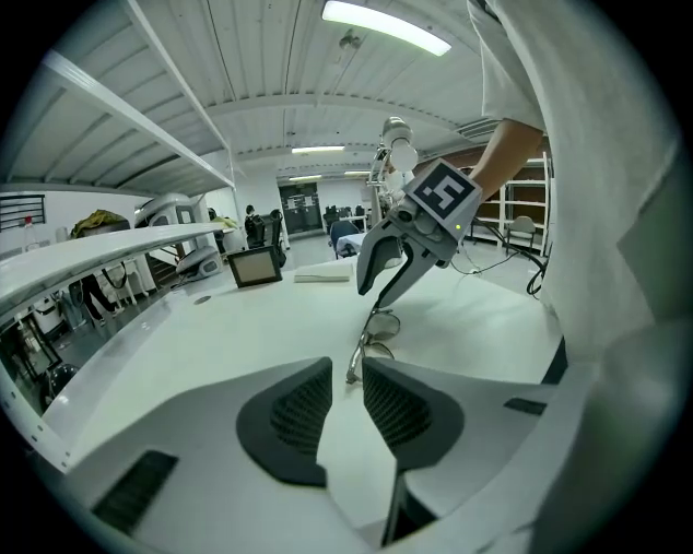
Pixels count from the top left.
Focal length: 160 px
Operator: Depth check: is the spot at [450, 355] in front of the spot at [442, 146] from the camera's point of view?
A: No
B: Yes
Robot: B: Yes
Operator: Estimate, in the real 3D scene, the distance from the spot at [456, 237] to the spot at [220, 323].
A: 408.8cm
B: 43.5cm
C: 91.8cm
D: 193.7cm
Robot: B: 43.5cm
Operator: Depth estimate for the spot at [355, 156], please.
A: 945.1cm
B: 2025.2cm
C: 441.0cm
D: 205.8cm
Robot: C: 441.0cm
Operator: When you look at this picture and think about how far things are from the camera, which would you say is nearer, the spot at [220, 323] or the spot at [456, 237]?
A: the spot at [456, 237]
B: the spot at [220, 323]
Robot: A: the spot at [456, 237]
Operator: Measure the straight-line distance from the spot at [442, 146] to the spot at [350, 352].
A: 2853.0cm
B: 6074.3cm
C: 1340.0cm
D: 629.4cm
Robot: D: 629.4cm
